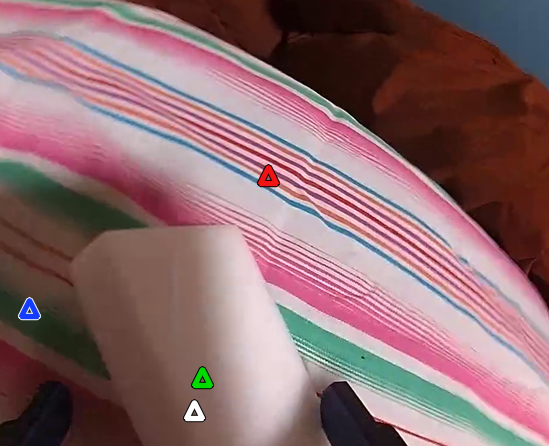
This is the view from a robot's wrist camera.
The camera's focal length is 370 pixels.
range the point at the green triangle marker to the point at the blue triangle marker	70 millimeters.
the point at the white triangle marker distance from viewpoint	88 millimeters.
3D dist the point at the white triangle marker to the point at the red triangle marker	110 millimeters.
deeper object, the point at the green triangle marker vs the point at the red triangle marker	The point at the red triangle marker.
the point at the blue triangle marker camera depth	106 millimeters.
